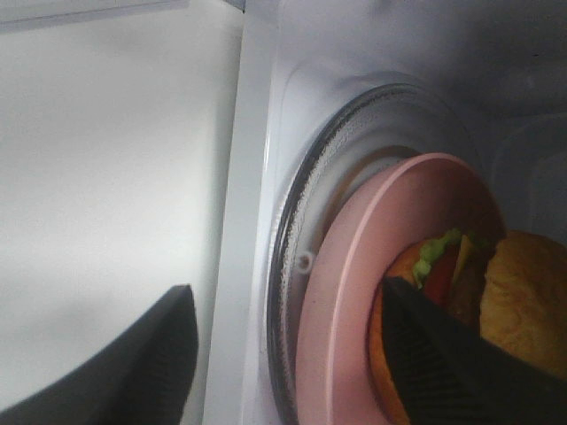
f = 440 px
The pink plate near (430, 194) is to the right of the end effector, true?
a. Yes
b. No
a.
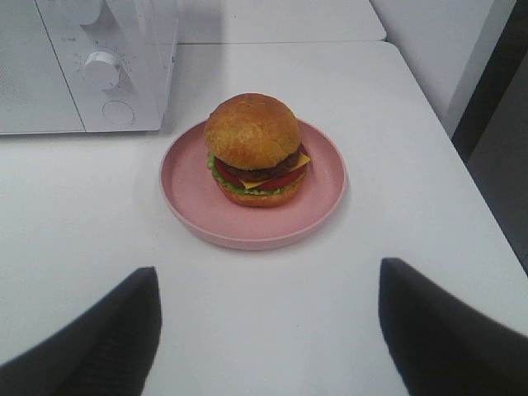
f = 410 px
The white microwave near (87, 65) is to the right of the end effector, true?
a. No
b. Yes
a.
